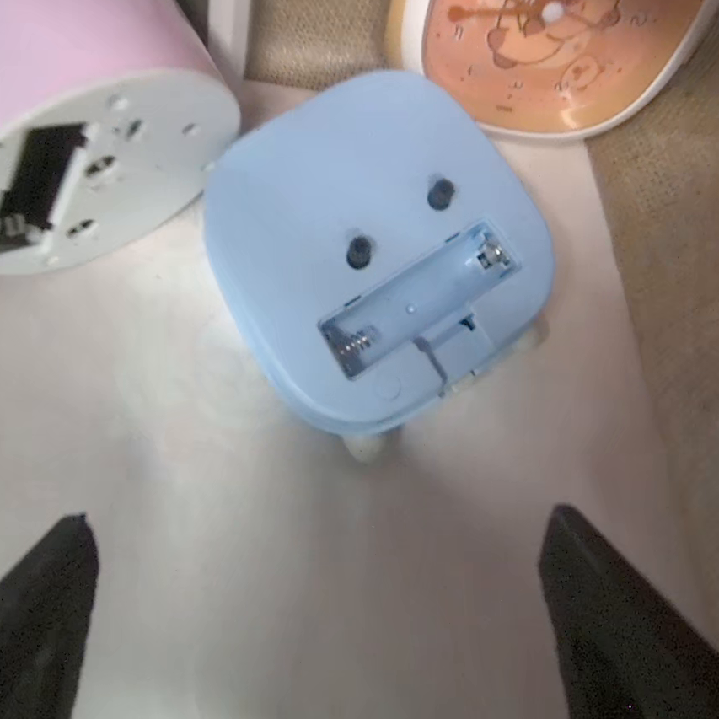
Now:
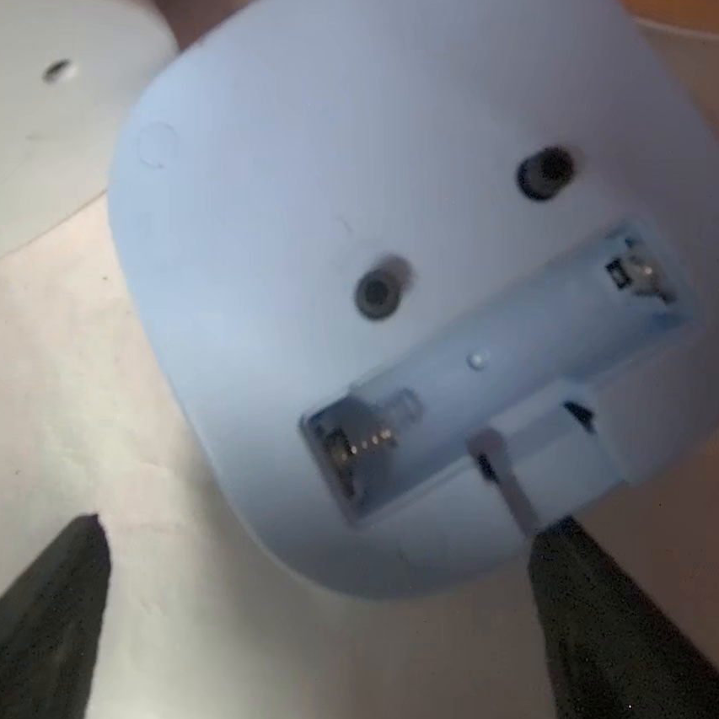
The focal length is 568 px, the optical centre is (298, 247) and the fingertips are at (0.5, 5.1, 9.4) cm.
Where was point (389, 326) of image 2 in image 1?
[365, 272]
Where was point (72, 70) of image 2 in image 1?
[194, 130]
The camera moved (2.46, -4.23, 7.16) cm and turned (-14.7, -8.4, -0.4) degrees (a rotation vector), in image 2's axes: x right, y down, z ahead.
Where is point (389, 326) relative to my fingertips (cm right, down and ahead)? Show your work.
Same point in image 1: (365, 272)
Lens distortion: small
With the camera's turn undone = (365, 272) rotated by (14.7, 8.4, 0.4) degrees = (455, 124)
Disparity in y = 124 − 326 = -202 px
Pixels from centre = 124 − 247 = -123 px
Depth = (focal length × move down − pixels from centre × move ahead) ÷ disparity = (568 × (-4.23) − (-123) × 7.16) ÷ (-202) = (-2402.64 − (-880.68)) ÷ (-202) = -1521.96 ÷ (-202) = 7.5 cm
Right of the camera = (x − centre x) × depth ÷ focal length = (389 − 298) × 7.5 ÷ 568 = 1.2 cm
Down from the camera = (y − centre y) × depth ÷ focal length = (326 − 247) × 7.5 ÷ 568 = 1.0 cm
Offset = (right, down, depth) − fingertips = (1.2, 1.0, 7.5) − (0.5, 5.1, 9.4) = (0.7, -4.1, -1.9) cm
If I closed now, would that point be between the fingertips? no
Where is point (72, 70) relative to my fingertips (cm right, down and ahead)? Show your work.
Same point in image 1: (194, 130)
Lens distortion: small
With the camera's turn undone = (194, 130) rotated by (14.7, 8.4, 0.4) degrees = (275, -31)
Disparity in x = 275 − 72 = 203 px
Pixels from centre = 275 − 298 = -23 px
Depth = (focal length × move right − pixels from centre × move ahead) ÷ disparity = (568 × 2.46 − (-23) × 7.16) ÷ 203 = (1397.28 − (-164.68)) ÷ 203 = 1561.96 ÷ 203 = 7.7 cm
Right of the camera ≈ -3.1 cm
Down from the camera ≈ -2.2 cm
Offset = (right, down, depth) − fingertips = (-3.1, -2.2, 7.7) − (0.5, 5.1, 9.4) = (-3.6, -7.3, -1.7) cm
If I closed now, would that point be between the fingertips? no
